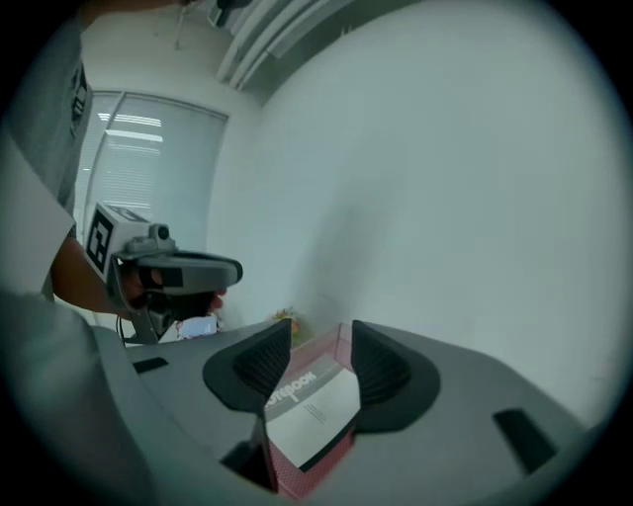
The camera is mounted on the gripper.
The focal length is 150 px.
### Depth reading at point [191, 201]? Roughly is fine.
0.98 m

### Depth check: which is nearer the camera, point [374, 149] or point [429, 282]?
point [429, 282]

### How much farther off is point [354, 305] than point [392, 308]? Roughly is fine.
0.07 m

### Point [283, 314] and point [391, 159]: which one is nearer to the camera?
point [391, 159]

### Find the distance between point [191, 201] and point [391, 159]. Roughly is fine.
1.39 m

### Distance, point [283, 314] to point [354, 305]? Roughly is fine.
0.32 m

